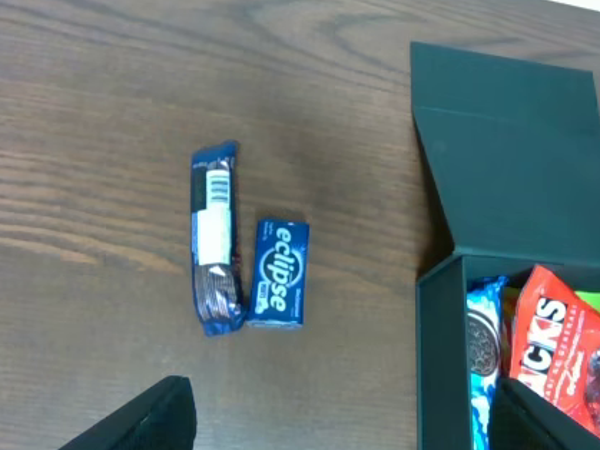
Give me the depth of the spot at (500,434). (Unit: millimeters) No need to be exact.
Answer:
about 84mm
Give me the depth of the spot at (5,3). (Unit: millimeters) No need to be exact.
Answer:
about 417mm
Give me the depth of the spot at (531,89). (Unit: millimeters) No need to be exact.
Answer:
about 450mm
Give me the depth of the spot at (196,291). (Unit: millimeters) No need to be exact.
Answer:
about 328mm
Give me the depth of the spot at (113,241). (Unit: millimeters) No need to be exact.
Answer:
about 356mm
